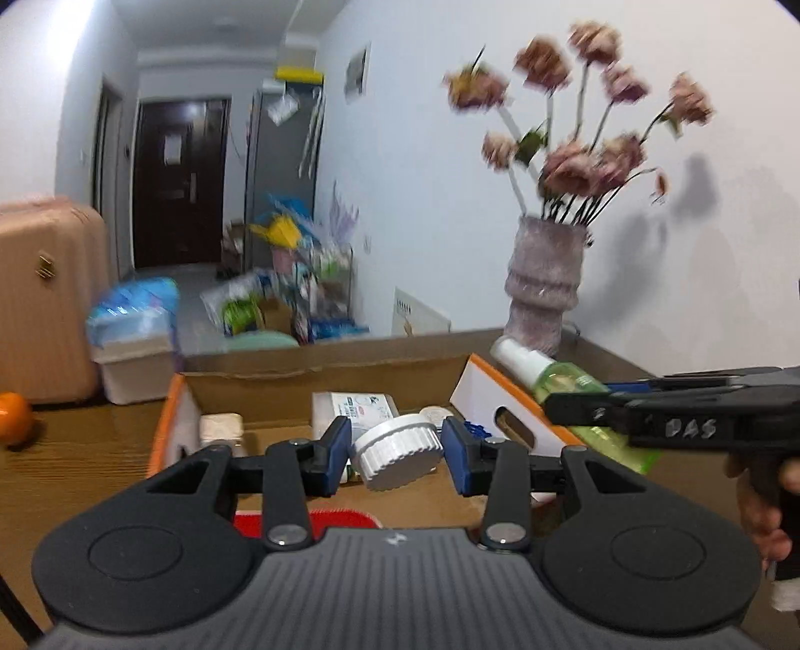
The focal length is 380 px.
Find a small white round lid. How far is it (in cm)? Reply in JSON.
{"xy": [398, 450], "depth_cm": 13.2}
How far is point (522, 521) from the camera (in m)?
0.064
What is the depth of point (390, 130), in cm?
156.8
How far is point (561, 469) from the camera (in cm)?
9.2
